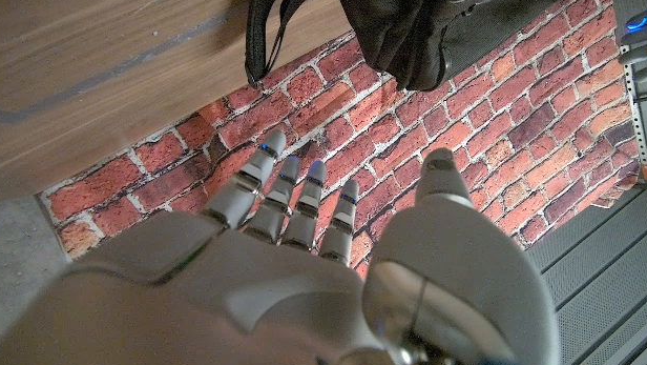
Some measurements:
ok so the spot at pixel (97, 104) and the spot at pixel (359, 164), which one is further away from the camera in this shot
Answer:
the spot at pixel (359, 164)
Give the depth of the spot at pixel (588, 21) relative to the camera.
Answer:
741 millimetres
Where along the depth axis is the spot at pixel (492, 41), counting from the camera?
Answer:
275 millimetres
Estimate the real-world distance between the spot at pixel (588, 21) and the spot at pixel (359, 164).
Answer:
857 millimetres
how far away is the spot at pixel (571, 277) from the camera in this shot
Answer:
1370 millimetres
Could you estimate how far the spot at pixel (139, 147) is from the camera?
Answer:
536 millimetres
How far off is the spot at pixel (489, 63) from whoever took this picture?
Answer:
712 millimetres
